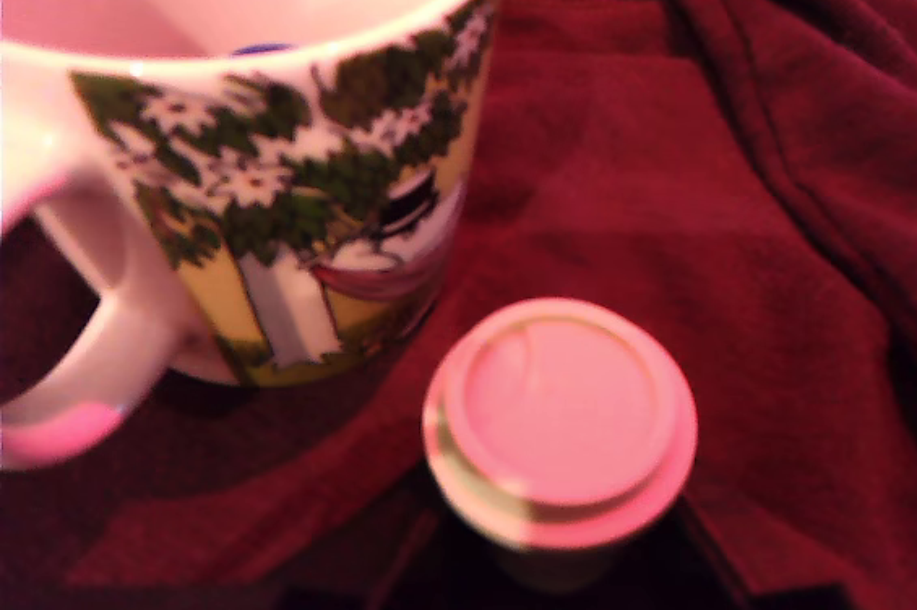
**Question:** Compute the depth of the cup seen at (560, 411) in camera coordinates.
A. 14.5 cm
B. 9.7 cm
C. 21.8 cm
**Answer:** B.

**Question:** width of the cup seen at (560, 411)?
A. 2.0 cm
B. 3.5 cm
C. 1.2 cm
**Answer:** B.

